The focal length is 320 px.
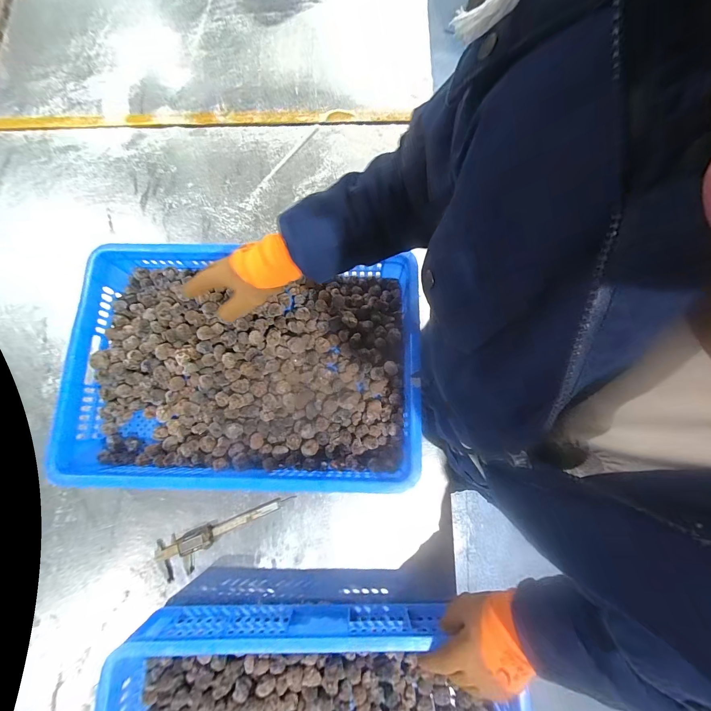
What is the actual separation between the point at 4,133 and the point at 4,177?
135 millimetres

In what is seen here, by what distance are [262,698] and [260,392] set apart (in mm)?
448

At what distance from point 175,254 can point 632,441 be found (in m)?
0.66

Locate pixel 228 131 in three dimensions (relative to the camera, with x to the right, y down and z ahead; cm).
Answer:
(-29.4, -51.9, 73.9)

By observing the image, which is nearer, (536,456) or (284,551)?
(536,456)

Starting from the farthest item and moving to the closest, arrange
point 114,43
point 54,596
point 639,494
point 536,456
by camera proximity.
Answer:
point 114,43, point 54,596, point 536,456, point 639,494

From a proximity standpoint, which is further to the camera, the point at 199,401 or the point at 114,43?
the point at 114,43

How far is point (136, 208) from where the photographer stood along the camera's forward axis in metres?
0.70

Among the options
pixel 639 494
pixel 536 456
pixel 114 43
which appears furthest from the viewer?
pixel 114 43

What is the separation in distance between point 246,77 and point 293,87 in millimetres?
119

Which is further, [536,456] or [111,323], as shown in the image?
[111,323]

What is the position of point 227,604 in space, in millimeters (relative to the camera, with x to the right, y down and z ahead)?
(-216, 421, 537)

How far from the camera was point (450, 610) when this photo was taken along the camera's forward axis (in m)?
0.47

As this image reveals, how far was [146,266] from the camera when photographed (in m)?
0.61

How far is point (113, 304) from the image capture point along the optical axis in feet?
1.97

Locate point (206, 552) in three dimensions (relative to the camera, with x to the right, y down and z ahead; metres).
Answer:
(-0.261, 0.346, 0.558)

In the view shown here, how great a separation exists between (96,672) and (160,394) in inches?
18.27

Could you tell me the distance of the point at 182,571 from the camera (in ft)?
1.82

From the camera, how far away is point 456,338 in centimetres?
21.6

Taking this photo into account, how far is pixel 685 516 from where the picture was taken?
12.1 centimetres

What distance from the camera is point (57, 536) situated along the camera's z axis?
57.7 centimetres

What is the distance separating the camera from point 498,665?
15.94 inches

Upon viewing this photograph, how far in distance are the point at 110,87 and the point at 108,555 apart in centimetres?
101.8
